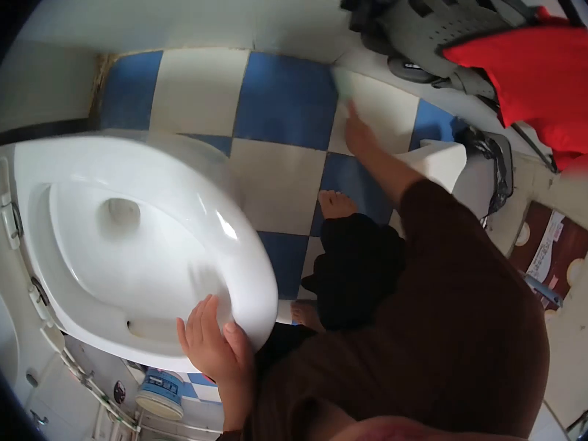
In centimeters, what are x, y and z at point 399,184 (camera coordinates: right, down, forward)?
(18.4, -6.4, 36.5)

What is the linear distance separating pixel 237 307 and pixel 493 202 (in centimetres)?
78.0

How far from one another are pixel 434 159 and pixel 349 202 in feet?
0.842

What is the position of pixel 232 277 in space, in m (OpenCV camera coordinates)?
(-0.065, 0.059, 0.226)

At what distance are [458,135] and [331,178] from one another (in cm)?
47.1

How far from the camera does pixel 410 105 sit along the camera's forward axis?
533 mm

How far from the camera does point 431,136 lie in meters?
0.571

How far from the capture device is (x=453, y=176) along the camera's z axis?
1.487 ft

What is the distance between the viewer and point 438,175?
17.40 inches

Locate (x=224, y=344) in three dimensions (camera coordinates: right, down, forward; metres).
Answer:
(-0.089, 0.154, 0.243)

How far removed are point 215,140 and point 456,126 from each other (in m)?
0.740

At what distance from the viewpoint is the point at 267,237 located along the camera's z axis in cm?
63.7

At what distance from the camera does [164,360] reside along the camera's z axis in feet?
0.968

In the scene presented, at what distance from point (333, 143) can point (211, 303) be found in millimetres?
477

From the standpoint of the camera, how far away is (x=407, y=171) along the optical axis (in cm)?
36.2

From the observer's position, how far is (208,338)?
24.4 centimetres

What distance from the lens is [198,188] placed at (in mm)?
187

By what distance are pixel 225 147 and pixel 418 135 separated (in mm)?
548
